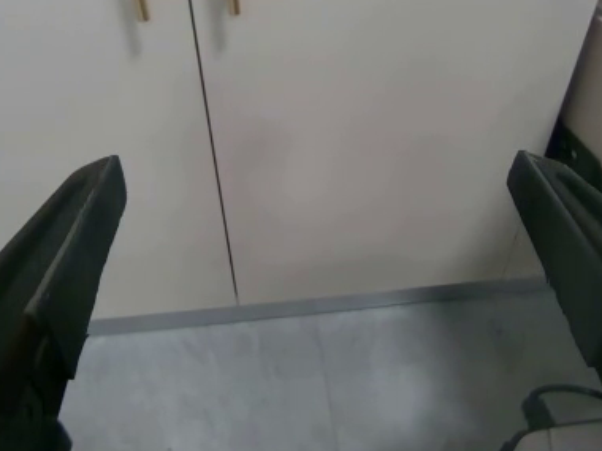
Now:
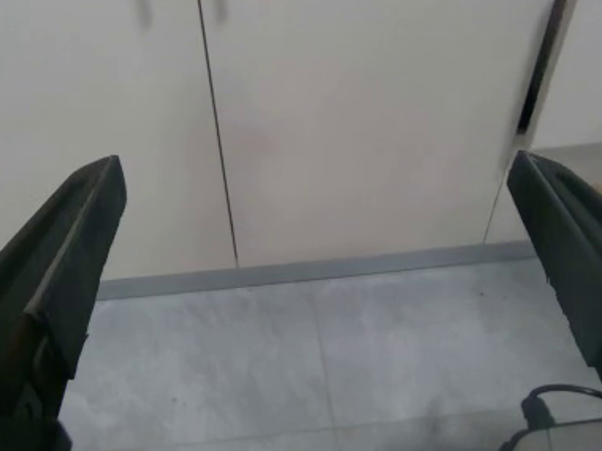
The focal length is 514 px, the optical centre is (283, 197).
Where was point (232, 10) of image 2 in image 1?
[231, 37]
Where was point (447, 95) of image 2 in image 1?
[467, 126]
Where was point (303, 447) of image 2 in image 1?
out of view
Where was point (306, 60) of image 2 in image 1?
[313, 90]
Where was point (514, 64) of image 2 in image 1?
[541, 92]
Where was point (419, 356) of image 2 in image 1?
[432, 400]
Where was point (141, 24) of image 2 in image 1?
[130, 53]
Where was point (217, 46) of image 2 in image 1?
[215, 76]
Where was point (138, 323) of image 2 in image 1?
[131, 361]
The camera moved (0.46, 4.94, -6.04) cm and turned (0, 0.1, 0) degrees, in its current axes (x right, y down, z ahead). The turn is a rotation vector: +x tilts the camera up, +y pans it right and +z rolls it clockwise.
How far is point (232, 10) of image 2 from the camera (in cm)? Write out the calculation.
In image 1: (231, 37)
Lens distortion: small
With the camera's turn undone = (231, 37) rotated by (0, -0.1, 0) degrees = (230, 37)
Parallax in y = 37 - 10 = 27 px
Pixels from centre = 37 - 197 = -160 px
Depth = (focal length · move down - pixels from centre · move ahead) / parallax = (514 · 4.94 - (-160) · (-6.04)) / 27 = (2539.16 - 966.4) / 27 = 1572.76 / 27 = 58.3 cm
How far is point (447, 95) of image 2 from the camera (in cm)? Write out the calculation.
In image 1: (467, 126)
Lens distortion: small
With the camera's turn undone = (467, 126) rotated by (0, -0.1, 0) degrees = (466, 126)
Parallax in y = 126 - 95 = 31 px
Pixels from centre = 126 - 197 = -71 px
Depth = (focal length · move down - pixels from centre · move ahead) / parallax = (514 · 4.94 - (-71) · (-6.04)) / 31 = (2539.16 - 428.84) / 31 = 2110.32 / 31 = 68.1 cm
